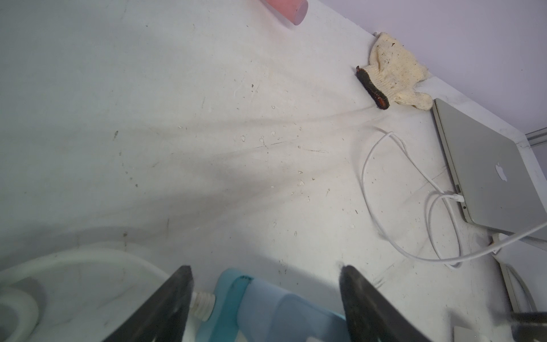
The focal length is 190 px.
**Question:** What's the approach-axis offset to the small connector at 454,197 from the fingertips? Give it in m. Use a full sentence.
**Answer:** Along where the gripper points, the separation between its tips and the small connector at 454,197 is 0.172m.

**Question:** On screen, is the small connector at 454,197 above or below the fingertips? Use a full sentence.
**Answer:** In the picture, the small connector at 454,197 is above the fingertips.

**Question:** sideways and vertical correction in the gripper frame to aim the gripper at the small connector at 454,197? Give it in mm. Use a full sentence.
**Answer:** Aligning the claw with the small connector at 454,197 in the gripper frame takes 274mm to the right and 75mm down.

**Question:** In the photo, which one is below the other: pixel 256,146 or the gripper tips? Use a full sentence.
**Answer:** The gripper tips appear below pixel 256,146 in the photo.

